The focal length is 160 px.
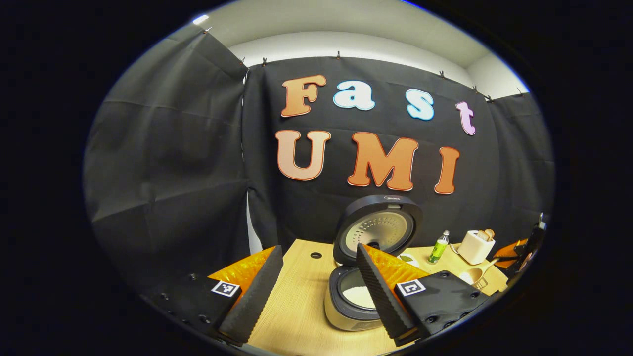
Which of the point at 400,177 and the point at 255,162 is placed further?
the point at 255,162

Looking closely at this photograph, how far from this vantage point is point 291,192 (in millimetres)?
942

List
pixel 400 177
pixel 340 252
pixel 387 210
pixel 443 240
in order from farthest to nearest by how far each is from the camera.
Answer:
pixel 400 177
pixel 443 240
pixel 340 252
pixel 387 210

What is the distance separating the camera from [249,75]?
0.852m

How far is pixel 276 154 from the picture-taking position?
940mm

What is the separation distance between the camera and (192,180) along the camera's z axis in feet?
1.820

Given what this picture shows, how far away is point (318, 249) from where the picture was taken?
0.785 meters

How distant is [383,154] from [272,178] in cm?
69.3

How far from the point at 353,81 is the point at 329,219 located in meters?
0.962

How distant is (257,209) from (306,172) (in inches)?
18.18

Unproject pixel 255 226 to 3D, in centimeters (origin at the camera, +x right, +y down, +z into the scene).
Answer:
(-42.4, 36.1, 101.7)

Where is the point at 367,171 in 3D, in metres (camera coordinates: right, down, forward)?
(0.269, -0.056, 0.803)

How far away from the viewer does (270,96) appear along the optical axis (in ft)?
2.811

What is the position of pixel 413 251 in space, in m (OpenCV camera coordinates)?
(0.551, 0.457, 0.691)

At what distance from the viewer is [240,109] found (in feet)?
2.878

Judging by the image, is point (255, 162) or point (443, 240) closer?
point (443, 240)

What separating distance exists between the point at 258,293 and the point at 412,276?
0.102 m

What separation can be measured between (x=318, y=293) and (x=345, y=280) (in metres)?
0.187

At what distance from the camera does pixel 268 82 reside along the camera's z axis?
0.844 meters

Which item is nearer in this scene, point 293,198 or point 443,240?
point 443,240

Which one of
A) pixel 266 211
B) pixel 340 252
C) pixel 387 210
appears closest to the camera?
pixel 387 210

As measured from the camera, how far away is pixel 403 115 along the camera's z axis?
723 mm

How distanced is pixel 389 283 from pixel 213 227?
858mm
